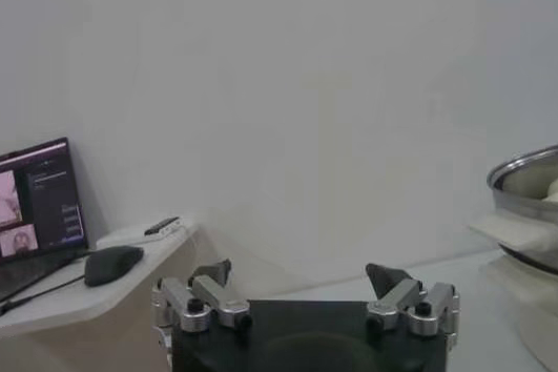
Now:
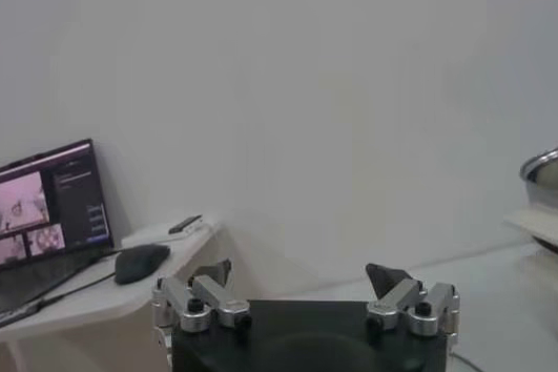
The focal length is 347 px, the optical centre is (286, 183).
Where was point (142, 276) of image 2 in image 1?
[113, 278]
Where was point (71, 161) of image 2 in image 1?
[46, 160]
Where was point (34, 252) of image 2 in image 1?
[5, 253]
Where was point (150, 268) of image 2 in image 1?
[122, 270]
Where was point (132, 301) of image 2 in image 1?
[102, 303]
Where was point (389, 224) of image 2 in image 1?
[365, 228]
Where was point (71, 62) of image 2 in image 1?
[48, 59]
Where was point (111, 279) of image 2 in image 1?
[82, 281]
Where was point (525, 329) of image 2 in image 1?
[492, 332]
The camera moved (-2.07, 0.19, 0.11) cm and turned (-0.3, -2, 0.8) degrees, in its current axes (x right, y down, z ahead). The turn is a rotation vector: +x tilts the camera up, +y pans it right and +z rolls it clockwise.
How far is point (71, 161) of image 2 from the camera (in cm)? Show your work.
In image 1: (46, 160)
Lens distortion: small
Corrected for the turn = (46, 160) rotated by (0.3, 2, -0.8) degrees = (63, 162)
Shift in x = 63 − 71 = -8 px, too small to triangulate
Depth ≈ 78.8 cm
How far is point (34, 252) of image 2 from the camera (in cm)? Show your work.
In image 1: (5, 253)
Lens distortion: small
Corrected for the turn = (5, 253) rotated by (0.3, 2, -0.8) degrees = (26, 253)
Shift in x = 26 − 34 = -8 px, too small to triangulate
Depth ≈ 81.1 cm
